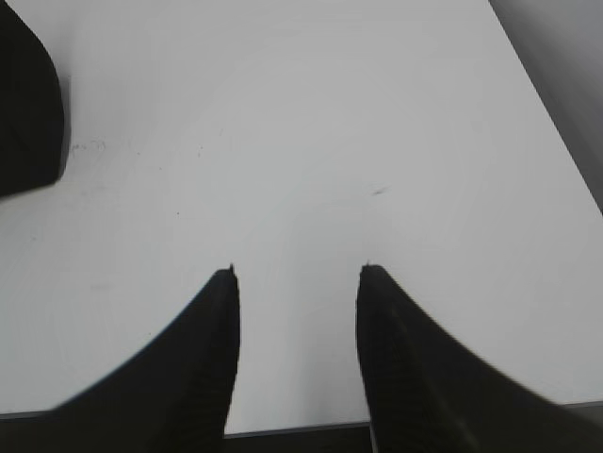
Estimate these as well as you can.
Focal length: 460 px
> In the approach direction, what's the distance between the fingertips and the bag near <28, 113>? In centimetres, please. Reply in plain English.
Along the tool axis, the bag near <28, 113> sits beyond the tool tip by 29.3 cm.
> left or right for the bag near <28, 113>
Reply in plain English.
To center on the bag near <28, 113>, the arm must translate left.
